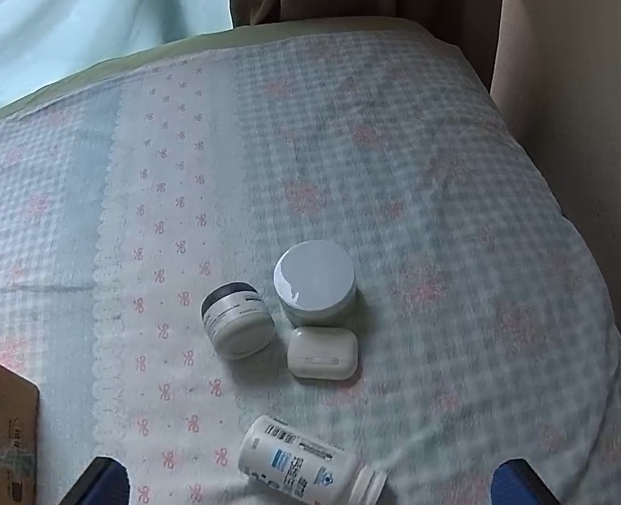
**Depth to the cardboard box at x=2, y=422, please. Answer in cm. Tell me briefly.**
Its depth is about 28.8cm.

**What depth does the camera see the point at x=381, y=419 at in cm? Tell me briefly.**
Approximately 32.4cm.

**Camera-to-point at x=389, y=136 range in cm? Tell me briefly.**
50.2cm.

**What's the camera's distance to the white-lidded jar at x=315, y=281 in cm? Tell me briefly.**
It's about 35.6cm away.

**Of the white earbud case at x=322, y=353 and the bed at x=446, y=197, which one is farther from the camera? Tell me briefly.**
The bed is deeper.

**I'm wondering how far the tilted dark-lidded jar at x=236, y=321 is from the white-lidded jar at x=315, y=281. Answer in cm. Tell me briefly.**
Somewhere around 7.2cm.

**I'd like to know which is nearer the camera: the point at x=470, y=337 or the white pill bottle at x=309, y=466. Tell me briefly.**
Going with the white pill bottle at x=309, y=466.

**Estimate the distance between the camera and the tilted dark-lidded jar at x=236, y=321. Answer in cm. Tell me briefly.**
Its depth is about 33.1cm.

